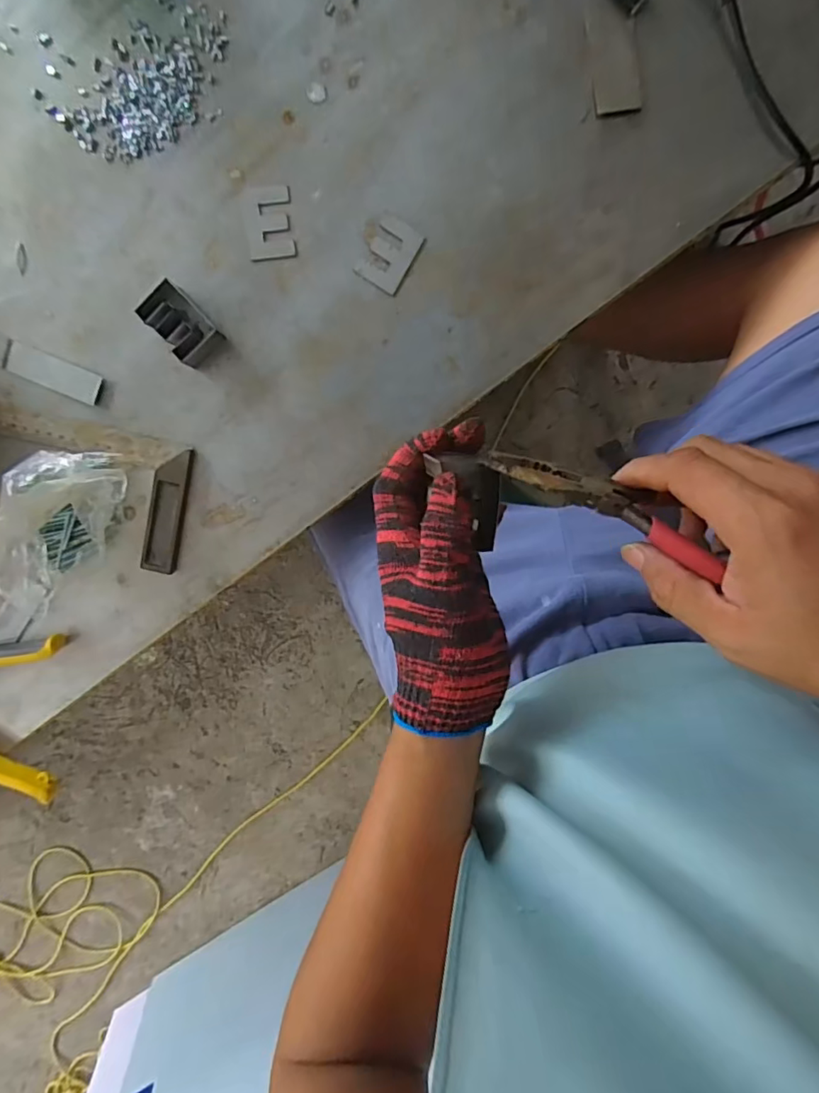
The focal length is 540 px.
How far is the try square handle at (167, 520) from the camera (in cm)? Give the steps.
Edge pixels: (183, 450), (162, 574)
Physical size ≈ 10.9 cm
Apparent size = √((183 − 162)² + (574 − 450)²) = 126 px
Depth = focal length × physical size ÷ apparent size = 540 × 10.9 ÷ 126 = 46.7 cm
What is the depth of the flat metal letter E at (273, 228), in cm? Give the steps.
Edge pixels: (264, 186), (273, 260)
Physical size ≈ 6.0 cm
Apparent size = √((273 − 264)² + (260 − 186)²) = 75 px
Depth = focal length × physical size ÷ apparent size = 540 × 6.0 ÷ 75 = 43.2 cm
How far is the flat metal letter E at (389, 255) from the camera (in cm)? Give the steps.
Edge pixels: (404, 221), (369, 284)
Physical size ≈ 5.8 cm
Apparent size = √((404 − 369)² + (284 − 221)²) = 72 px
Depth = focal length × physical size ÷ apparent size = 540 × 5.8 ÷ 72 = 43.5 cm
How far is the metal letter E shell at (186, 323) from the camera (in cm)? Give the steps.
Edge pixels: (151, 290), (212, 356)
Physical size ≈ 7.2 cm
Apparent size = √((212 − 151)² + (356 − 290)²) = 90 px
Depth = focal length × physical size ÷ apparent size = 540 × 7.2 ÷ 90 = 43.2 cm
